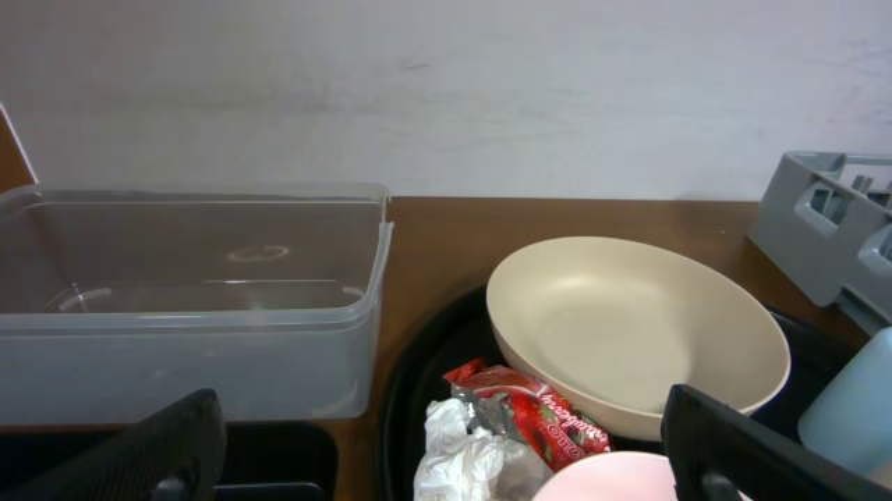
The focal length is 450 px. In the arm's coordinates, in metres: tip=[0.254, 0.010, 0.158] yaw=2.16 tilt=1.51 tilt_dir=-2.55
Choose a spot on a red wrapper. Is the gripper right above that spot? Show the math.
Red wrapper: at (519, 408)
Where the gripper would land: below the picture
Gap right in the picture ≈ 0.044 m
Gap up in the picture ≈ 0.111 m
Picture right, in the arm's axes = (cos(yaw), sin(yaw)) = (cos(2.16), sin(2.16)) = (-0.556, 0.831)
Picture up, in the arm's axes = (-sin(yaw), cos(yaw)) = (-0.831, -0.556)
Move = gap right × picture right + gap up × picture up = 0.044 × (-0.556, 0.831) + 0.111 × (-0.831, -0.556) = (-0.117, -0.025) m
New position = tip + move = (0.254, 0.010) + (-0.117, -0.025) = (0.137, -0.015) m
Distance to move = √((-0.117)² + (-0.025)²) = 0.120 m
Lined up (within 0.02 m)? 0.120 ≥ 0.02, so no
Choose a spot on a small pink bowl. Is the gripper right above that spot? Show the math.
Small pink bowl: at (615, 475)
Where the gripper would land: below the picture
Gap right in the picture ≈ 0.082 m
Gap up in the picture ≈ 0.065 m
Picture right, in the arm's axes = (cos(yaw), sin(yaw)) = (cos(2.16), sin(2.16)) = (-0.556, 0.831)
Picture up, in the arm's axes = (-sin(yaw), cos(yaw)) = (-0.831, -0.556)
Move = gap right × picture right + gap up × picture up = 0.082 × (-0.556, 0.831) + 0.065 × (-0.831, -0.556) = (-0.100, 0.032) m
New position = tip + move = (0.254, 0.010) + (-0.100, 0.032) = (0.154, 0.042) m
Distance to move = √((-0.100)² + 0.032²) = 0.105 m
Lined up (within 0.02 m)? 0.105 ≥ 0.02, so no
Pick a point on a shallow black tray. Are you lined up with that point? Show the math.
Shallow black tray: at (453, 340)
Where the gripper would land: below the picture
Gap right in the picture ≈ 0.008 m
Gap up in the picture ≈ 0.212 m
Picture right, in the arm's axes = (cos(yaw), sin(yaw)) = (cos(2.16), sin(2.16)) = (-0.556, 0.831)
Picture up, in the arm's axes = (-sin(yaw), cos(yaw)) = (-0.831, -0.556)
Move = gap right × picture right + gap up × picture up = 0.008 × (-0.556, 0.831) + 0.212 × (-0.831, -0.556) = (-0.181, -0.111) m
New position = tip + move = (0.254, 0.010) + (-0.181, -0.111) = (0.073, -0.101) m
Distance to move = √((-0.181)² + (-0.111)²) = 0.212 m
Lined up (within 0.02 m)? 0.212 ≥ 0.02, so no
